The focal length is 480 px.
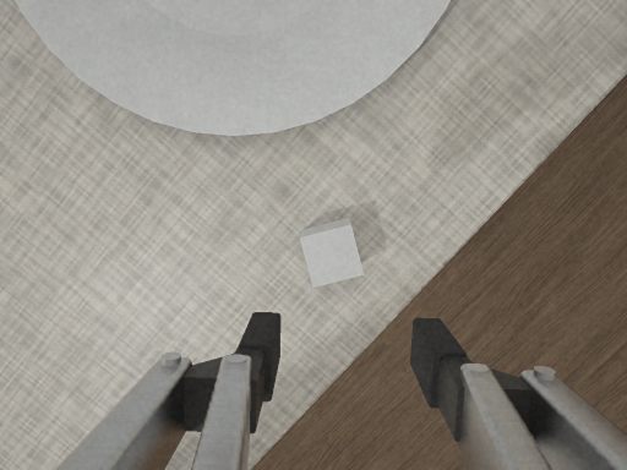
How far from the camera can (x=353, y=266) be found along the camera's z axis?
263 millimetres

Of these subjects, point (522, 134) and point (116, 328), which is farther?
point (116, 328)

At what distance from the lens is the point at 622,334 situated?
968 mm

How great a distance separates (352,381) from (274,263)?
0.768 meters

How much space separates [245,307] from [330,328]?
2.12 inches

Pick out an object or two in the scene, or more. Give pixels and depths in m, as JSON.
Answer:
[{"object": "cube", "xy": [331, 252], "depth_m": 0.262}]

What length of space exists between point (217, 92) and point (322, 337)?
0.516 feet

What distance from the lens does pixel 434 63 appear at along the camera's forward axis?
273 mm

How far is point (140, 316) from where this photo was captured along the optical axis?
0.301 m

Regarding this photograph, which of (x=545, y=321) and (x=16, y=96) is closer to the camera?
(x=16, y=96)

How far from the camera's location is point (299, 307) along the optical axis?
0.298 m

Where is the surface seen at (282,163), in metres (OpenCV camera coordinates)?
(-0.018, -0.042, 0.284)

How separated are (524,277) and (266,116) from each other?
32.78 inches

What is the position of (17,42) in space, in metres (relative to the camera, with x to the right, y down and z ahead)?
(-0.169, -0.111, 0.277)

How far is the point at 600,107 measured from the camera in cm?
90.0

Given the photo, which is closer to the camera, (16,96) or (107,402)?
(16,96)

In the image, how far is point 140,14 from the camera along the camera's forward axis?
0.875 ft

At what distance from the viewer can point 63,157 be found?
287mm
